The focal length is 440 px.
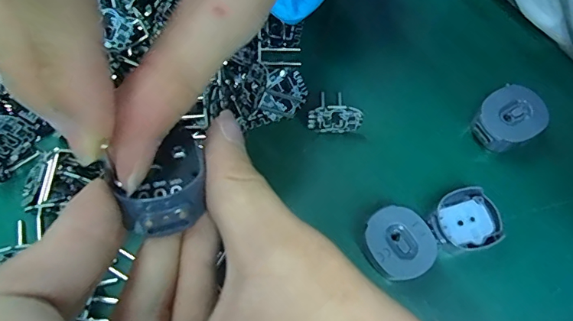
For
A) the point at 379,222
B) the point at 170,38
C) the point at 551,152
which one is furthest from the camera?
the point at 551,152

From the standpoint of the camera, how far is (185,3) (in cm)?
11.1

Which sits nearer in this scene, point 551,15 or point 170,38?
point 170,38

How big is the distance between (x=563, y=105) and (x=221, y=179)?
6.81 inches

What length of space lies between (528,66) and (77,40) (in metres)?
0.203

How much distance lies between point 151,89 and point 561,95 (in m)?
0.189

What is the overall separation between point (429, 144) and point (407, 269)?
65 mm

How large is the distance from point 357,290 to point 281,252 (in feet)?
0.055

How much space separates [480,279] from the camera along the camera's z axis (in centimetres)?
18.3

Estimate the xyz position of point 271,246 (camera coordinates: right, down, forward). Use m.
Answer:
(-0.003, 0.018, 0.093)

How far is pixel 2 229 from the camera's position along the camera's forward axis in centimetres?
19.2

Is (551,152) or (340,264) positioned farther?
(551,152)

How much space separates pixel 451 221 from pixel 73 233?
0.479 feet

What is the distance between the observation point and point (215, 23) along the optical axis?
0.111 meters

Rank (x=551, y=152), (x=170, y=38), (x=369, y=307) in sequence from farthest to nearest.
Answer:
(x=551, y=152), (x=170, y=38), (x=369, y=307)

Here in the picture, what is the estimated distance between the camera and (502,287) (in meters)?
0.182

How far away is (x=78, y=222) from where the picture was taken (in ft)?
0.296

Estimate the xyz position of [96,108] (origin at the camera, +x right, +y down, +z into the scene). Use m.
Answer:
(-0.038, -0.010, 0.088)

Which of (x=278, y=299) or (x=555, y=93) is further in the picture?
(x=555, y=93)

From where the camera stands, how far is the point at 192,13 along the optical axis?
11.0 cm

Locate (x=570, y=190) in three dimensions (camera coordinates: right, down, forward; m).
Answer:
(0.122, 0.013, 0.191)

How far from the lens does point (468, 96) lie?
0.700 feet

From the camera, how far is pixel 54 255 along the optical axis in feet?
0.276
